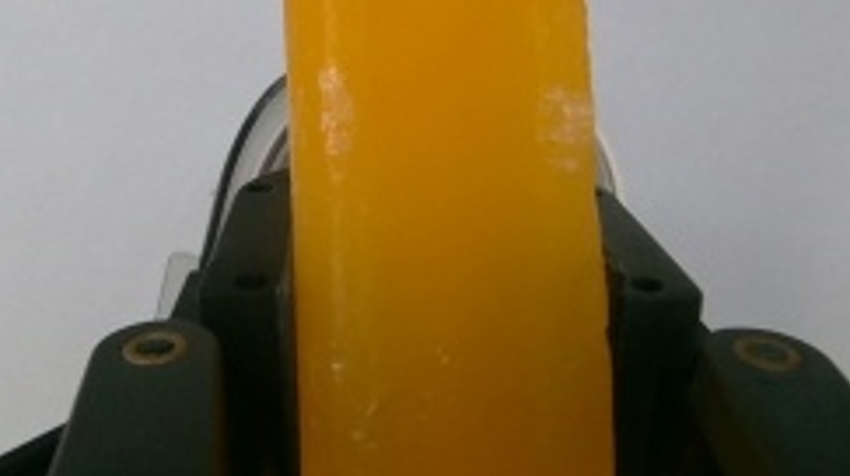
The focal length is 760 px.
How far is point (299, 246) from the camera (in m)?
0.081
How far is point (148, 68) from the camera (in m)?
0.228
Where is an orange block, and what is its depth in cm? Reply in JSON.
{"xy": [442, 288], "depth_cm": 7.8}
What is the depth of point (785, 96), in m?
0.207
